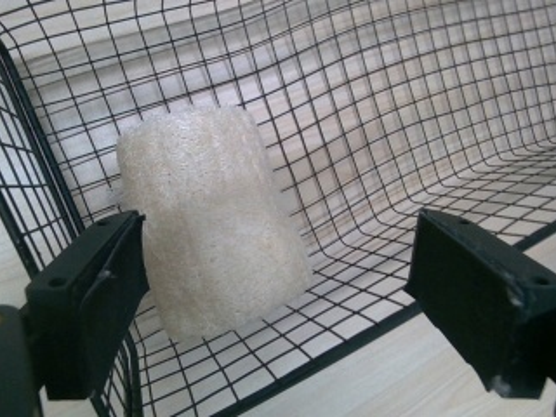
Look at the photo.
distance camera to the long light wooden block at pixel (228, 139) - can't see any long light wooden block
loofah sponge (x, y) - (209, 223)
